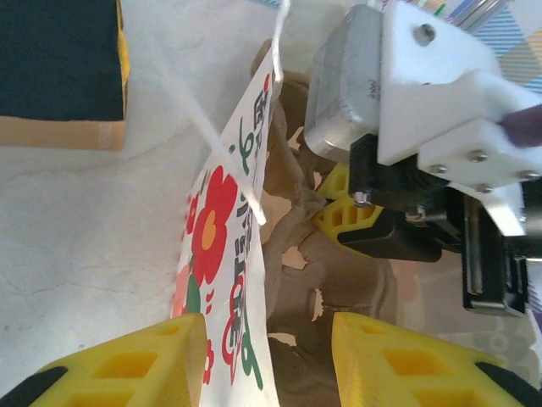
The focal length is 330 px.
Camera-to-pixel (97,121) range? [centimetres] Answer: Close to 32.5 cm.
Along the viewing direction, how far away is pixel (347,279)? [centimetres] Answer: About 21.2 cm.
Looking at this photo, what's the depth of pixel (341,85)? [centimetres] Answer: I'd estimate 8.8 cm.
